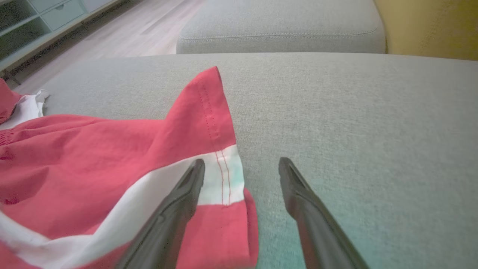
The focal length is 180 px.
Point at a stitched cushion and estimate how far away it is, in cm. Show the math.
Pixel: (280, 34)
Edges: (183, 27), (384, 26)
Apparent size = sqrt((384 - 183)^2 + (27 - 26)^2) = 201 px
Real size ≈ 51.7 cm
Distance = focal length * real size / apparent size = 180 * 51.7 / 201 = 46.3 cm
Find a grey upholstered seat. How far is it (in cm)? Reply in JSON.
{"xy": [354, 111], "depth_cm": 18.7}
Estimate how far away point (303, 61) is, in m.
0.28
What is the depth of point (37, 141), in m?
0.18
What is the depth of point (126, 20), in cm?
193.8
